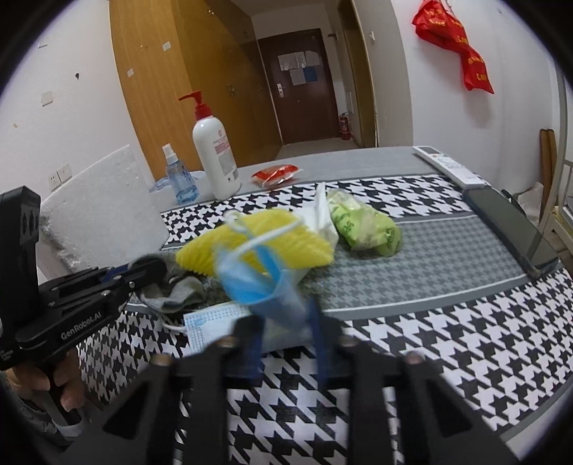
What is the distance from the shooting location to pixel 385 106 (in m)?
1.316

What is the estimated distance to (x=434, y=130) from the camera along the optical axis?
37.02 inches

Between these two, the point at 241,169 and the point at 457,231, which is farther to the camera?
the point at 241,169

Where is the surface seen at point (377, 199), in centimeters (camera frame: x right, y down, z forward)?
(12.0, -5.8, 27.0)

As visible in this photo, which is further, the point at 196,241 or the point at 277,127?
the point at 277,127

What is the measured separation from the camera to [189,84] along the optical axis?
1017 millimetres

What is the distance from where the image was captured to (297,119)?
3.322 meters

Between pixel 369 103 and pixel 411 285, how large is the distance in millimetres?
2702

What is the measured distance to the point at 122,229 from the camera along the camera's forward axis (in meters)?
0.219

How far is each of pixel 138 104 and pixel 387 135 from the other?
1.940 metres

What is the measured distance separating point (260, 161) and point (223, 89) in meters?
1.018

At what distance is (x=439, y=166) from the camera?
0.294 meters

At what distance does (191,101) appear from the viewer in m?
1.096

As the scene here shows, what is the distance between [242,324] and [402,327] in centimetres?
11.2

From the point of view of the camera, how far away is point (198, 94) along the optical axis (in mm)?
277

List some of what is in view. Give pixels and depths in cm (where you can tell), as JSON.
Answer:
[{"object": "houndstooth tabletop", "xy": [448, 340], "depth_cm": 11.3}, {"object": "blue mask", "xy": [261, 286]}]

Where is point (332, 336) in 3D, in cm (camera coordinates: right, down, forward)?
(1.9, 4.0, 8.6)
